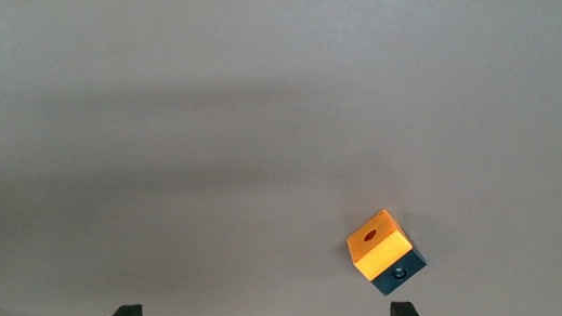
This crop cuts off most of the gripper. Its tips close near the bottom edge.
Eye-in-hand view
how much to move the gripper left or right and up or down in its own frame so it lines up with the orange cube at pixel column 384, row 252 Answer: Go 129mm to the right and 105mm down.
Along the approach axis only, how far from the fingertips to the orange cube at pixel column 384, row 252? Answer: Estimated 359mm.
